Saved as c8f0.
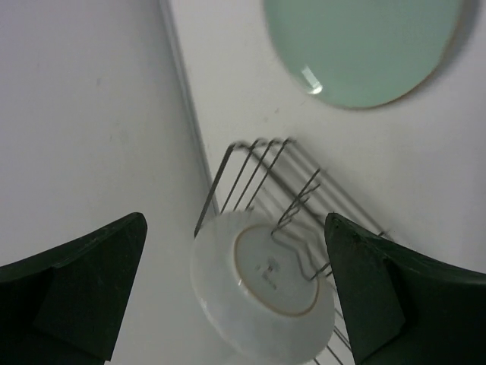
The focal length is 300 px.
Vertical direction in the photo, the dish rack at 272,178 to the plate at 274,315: down.
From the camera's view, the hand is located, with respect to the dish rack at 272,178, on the left.
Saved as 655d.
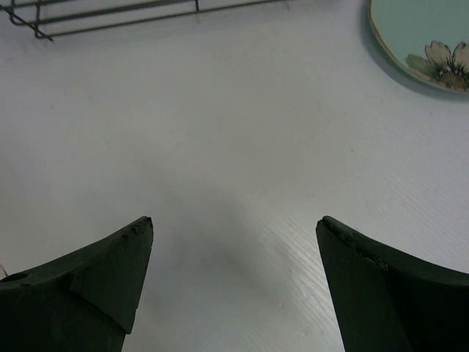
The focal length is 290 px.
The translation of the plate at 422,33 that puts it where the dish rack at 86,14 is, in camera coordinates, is 0.375 m left, 0.032 m up and 0.020 m forward.
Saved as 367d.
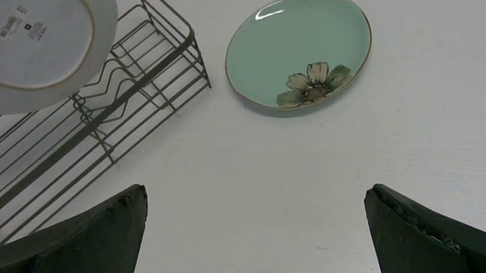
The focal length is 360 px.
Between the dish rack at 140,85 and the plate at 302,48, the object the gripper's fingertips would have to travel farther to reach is the plate.
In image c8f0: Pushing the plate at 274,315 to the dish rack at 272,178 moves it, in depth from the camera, farther
